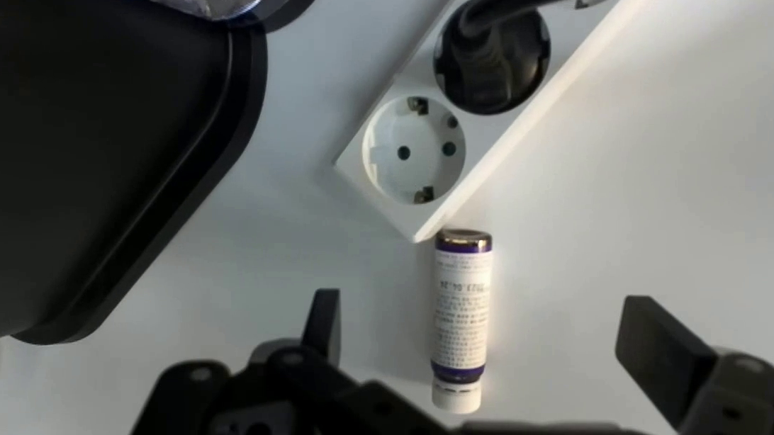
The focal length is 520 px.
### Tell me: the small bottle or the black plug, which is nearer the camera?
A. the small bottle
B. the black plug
B

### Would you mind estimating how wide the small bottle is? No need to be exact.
1 inch

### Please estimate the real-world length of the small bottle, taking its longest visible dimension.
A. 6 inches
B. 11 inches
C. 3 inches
C

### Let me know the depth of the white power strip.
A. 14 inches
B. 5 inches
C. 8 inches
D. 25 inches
C

